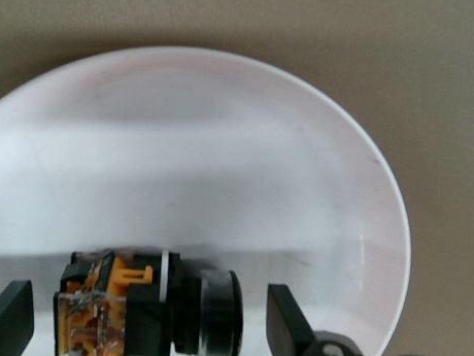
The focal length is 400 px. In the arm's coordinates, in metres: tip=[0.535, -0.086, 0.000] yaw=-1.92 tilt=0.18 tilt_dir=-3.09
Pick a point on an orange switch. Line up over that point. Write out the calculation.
Orange switch: pixel (140, 312)
Where the gripper would land: (153, 293)
Gap right in the image ≈ -0.004 m
Gap up in the image ≈ 0.012 m (measured in the arm's xy plane; from this camera angle, the point appears below the landing spot)
Image right, in the arm's axes = (cos(yaw), sin(yaw)) = (cos(-1.92), sin(-1.92)) = (-0.342, -0.940)
Image up, in the arm's axes = (-sin(yaw), cos(yaw)) = (0.940, -0.342)
Move = gap right × image right + gap up × image up = -0.004 × (-0.342, -0.940) + 0.012 × (0.940, -0.342) = (0.013, 0.000) m
Target = tip + move = (0.535, -0.086) + (0.013, 0.000) = (0.548, -0.086) m
Distance to move = √(0.013² + 0.000²) = 0.013 m
Lined up before the move (within 0.02 m)? 0.013 < 0.02, so yes
